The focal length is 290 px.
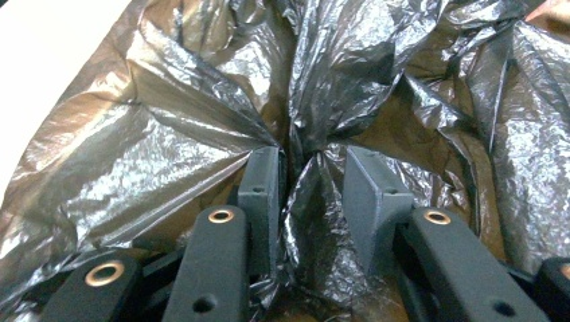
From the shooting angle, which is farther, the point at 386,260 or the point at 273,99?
the point at 273,99

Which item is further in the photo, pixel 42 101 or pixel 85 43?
pixel 85 43

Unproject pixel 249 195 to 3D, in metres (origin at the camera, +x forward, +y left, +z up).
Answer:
(0.071, 0.009, -0.008)

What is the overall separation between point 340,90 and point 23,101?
1.035 feet

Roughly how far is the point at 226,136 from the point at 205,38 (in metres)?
0.046

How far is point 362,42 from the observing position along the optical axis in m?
0.098

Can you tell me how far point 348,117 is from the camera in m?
0.106

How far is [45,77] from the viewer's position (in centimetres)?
28.0

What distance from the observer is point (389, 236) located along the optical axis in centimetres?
7.3

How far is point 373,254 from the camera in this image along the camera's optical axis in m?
0.075

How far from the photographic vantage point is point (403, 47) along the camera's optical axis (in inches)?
3.84

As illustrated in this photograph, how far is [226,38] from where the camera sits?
0.381 feet

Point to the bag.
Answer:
(167, 154)

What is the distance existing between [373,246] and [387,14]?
7.6cm

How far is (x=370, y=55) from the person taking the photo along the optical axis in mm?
99

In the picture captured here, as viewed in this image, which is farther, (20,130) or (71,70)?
(71,70)

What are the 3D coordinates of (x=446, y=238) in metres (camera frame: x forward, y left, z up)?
(0.061, -0.034, -0.016)
